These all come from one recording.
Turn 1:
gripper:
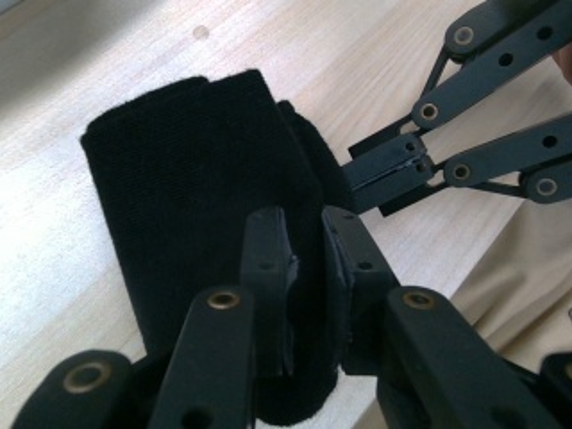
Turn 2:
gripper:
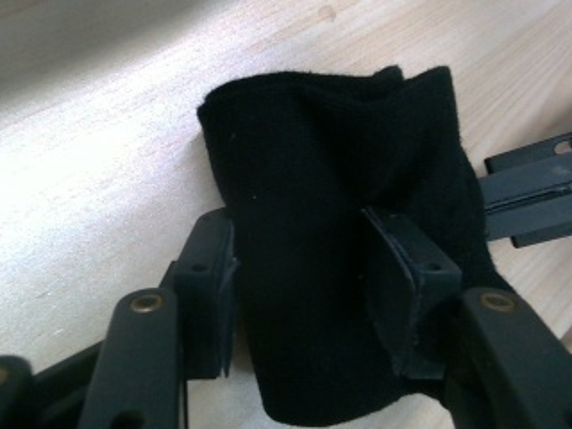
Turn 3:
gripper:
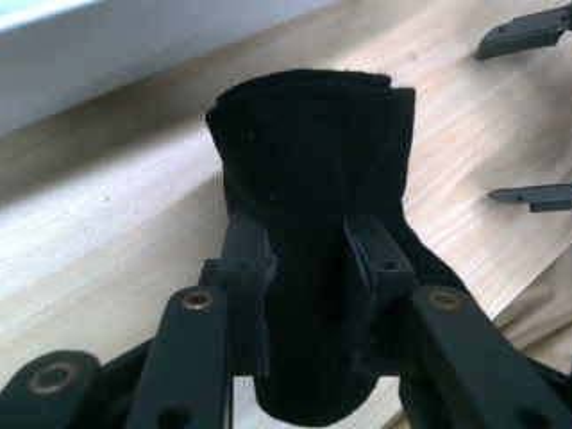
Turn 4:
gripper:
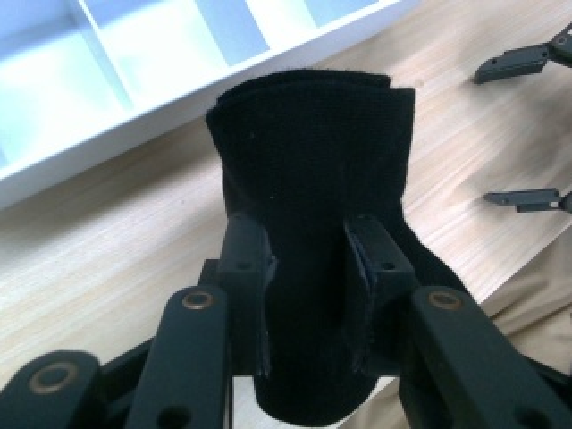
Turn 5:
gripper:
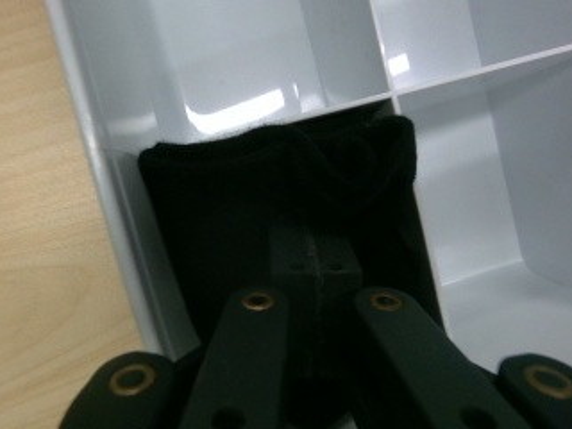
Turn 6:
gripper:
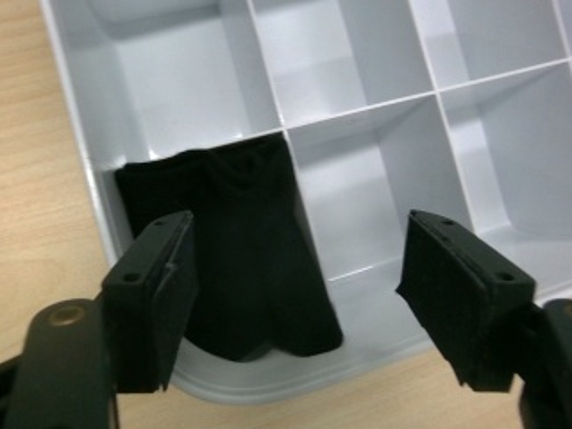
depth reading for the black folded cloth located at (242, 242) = 133 mm
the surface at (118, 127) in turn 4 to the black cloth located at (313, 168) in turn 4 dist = 72 mm
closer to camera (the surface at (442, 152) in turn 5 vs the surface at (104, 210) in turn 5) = The surface at (104, 210) in turn 5
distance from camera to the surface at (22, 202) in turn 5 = 133 mm
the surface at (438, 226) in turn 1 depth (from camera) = 176 mm
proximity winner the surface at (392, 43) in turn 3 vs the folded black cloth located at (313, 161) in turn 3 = The folded black cloth located at (313, 161) in turn 3
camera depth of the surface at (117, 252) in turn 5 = 65 mm
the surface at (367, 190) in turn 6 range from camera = 201 mm
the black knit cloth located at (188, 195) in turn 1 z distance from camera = 99 mm
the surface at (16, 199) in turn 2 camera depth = 94 mm
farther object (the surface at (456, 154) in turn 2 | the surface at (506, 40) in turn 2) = The surface at (506, 40) in turn 2
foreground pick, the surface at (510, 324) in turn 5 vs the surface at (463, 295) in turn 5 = The surface at (510, 324) in turn 5
